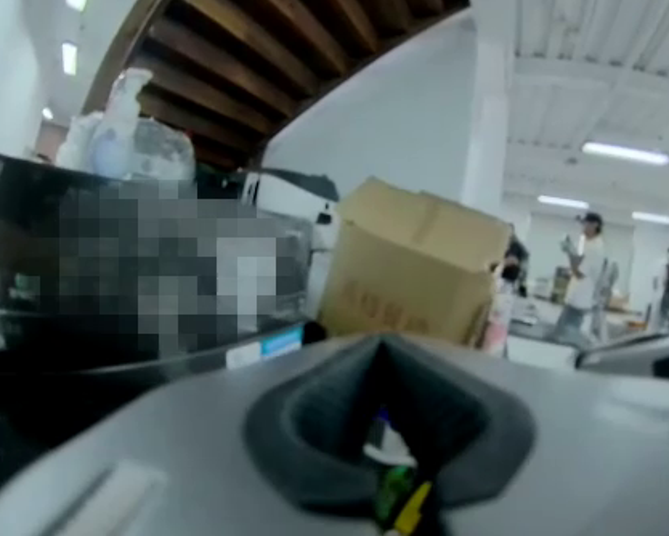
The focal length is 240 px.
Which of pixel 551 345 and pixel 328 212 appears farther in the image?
pixel 328 212

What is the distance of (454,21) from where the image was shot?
0.972 m

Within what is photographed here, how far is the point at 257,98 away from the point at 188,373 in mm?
1819

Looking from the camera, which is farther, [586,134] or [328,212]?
[586,134]

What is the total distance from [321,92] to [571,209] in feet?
17.139

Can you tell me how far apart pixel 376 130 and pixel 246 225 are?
154.6 centimetres

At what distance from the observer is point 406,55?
1235mm

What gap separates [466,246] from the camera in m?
0.636

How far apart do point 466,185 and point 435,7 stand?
1.241m

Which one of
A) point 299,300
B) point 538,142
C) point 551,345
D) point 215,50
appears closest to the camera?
point 299,300

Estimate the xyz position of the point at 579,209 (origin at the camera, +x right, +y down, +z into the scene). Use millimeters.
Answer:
(5000, -965, 3317)

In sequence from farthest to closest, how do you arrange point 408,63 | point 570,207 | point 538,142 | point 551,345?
point 570,207 > point 538,142 > point 408,63 > point 551,345

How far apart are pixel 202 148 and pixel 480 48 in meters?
2.309

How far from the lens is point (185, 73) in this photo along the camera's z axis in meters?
1.138

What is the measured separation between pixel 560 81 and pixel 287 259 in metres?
2.507

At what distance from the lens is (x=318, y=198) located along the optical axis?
4.034 ft

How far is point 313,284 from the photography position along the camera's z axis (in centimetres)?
123.4

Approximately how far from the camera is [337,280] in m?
0.872

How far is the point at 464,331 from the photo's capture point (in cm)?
62.8

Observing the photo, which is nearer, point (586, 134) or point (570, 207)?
point (586, 134)

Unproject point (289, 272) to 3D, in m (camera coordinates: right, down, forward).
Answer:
(-0.051, 0.005, 0.281)

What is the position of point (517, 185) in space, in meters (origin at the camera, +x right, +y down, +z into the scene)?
(3.492, -1.476, 3.601)

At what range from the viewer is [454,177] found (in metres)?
1.210
